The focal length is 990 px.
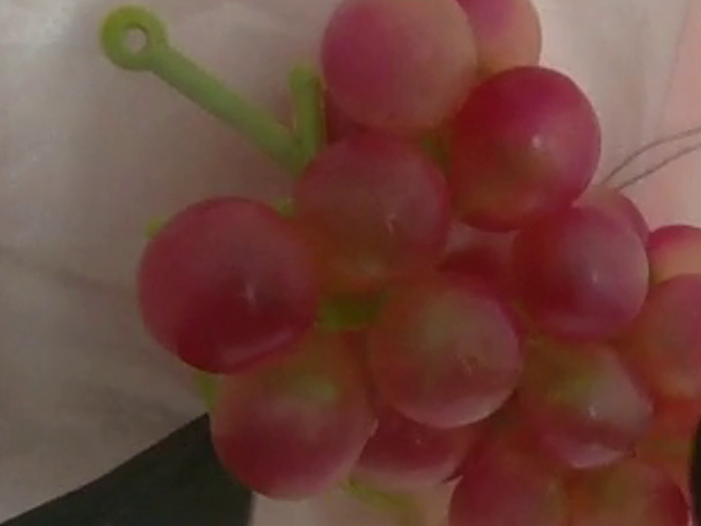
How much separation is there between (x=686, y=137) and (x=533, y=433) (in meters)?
0.062

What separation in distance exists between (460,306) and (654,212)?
2.32 inches

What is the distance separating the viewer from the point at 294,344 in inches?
4.55

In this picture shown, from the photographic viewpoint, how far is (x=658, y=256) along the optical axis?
0.130 meters

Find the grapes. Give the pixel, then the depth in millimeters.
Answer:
(454, 338), 114 millimeters

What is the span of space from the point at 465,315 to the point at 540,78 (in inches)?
1.18

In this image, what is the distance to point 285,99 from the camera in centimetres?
13.2

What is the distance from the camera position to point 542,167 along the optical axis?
116 mm

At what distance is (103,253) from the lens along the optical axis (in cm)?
13.4

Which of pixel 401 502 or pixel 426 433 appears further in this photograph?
pixel 401 502

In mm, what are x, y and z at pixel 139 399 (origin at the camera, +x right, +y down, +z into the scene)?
(-29, 19, 143)

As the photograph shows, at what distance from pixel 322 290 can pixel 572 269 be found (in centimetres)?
3.0

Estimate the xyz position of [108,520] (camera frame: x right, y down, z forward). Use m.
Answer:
(-0.023, 0.025, 0.100)

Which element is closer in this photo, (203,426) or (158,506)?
(158,506)

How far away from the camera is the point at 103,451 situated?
0.145m

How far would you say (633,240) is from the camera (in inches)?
4.85

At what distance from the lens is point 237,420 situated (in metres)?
0.113
